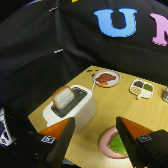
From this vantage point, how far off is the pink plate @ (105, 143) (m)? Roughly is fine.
0.26 m
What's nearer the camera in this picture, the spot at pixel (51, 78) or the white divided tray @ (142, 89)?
the white divided tray @ (142, 89)
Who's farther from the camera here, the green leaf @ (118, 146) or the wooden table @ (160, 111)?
the wooden table
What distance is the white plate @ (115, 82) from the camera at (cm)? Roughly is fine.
58 cm
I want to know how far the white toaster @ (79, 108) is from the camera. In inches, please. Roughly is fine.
11 in
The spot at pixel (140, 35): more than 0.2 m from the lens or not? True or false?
true
